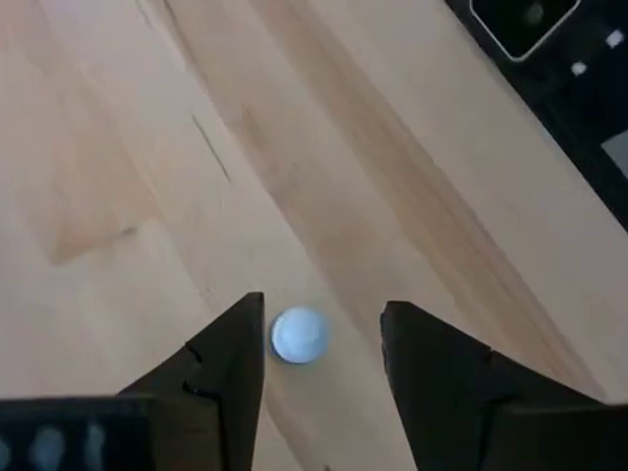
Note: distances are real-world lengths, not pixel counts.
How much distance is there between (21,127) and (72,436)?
0.182 metres

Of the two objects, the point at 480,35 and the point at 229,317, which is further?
the point at 480,35

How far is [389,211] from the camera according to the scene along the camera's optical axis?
191mm

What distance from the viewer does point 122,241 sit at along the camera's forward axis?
0.165 m

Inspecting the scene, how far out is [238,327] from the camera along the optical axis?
83mm

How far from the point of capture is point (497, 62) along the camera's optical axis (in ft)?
0.738

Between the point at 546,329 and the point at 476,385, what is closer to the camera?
the point at 476,385

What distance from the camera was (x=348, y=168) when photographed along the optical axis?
0.193 metres

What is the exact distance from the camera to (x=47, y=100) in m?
0.176

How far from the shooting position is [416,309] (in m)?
0.098

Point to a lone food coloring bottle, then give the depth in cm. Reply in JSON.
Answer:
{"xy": [297, 335], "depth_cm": 12.8}

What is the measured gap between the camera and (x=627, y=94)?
22.2cm

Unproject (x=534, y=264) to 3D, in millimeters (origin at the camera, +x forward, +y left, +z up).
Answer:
(197, -100, -13)

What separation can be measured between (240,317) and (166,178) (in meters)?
0.108

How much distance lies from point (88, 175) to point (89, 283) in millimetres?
45

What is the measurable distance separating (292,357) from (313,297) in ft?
0.130

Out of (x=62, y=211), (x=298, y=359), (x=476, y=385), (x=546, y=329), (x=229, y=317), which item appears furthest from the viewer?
(x=546, y=329)

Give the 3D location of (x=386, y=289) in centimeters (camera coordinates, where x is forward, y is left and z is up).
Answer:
(18.0, -3.0, -2.3)
